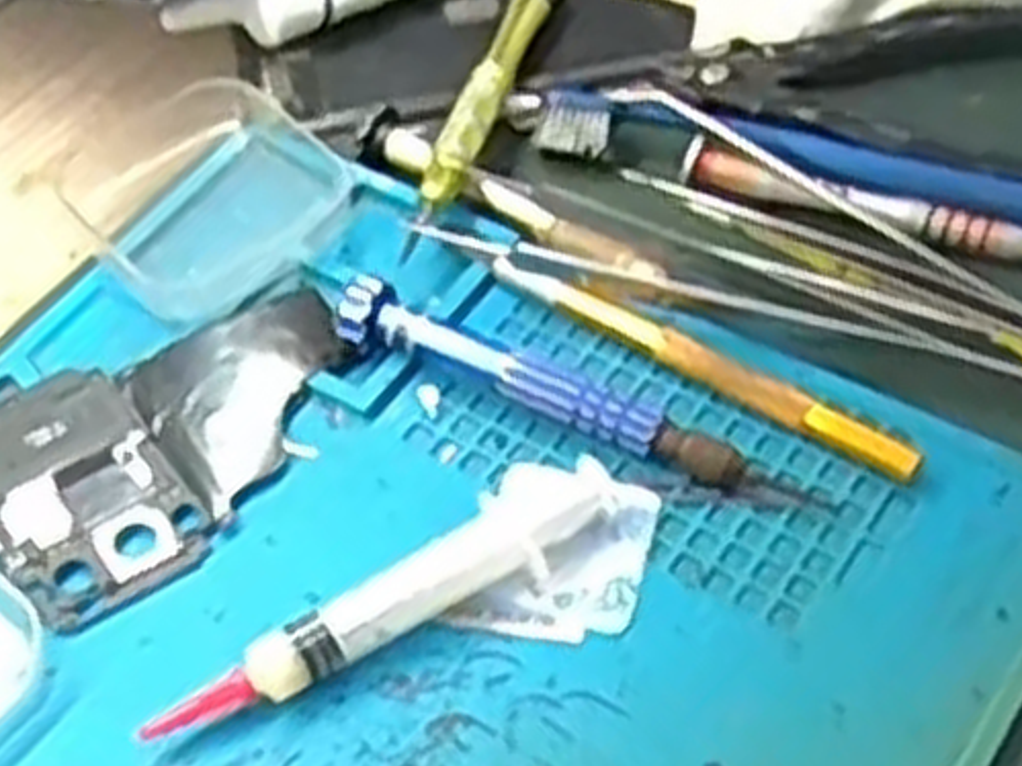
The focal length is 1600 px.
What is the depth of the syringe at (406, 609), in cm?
34.5
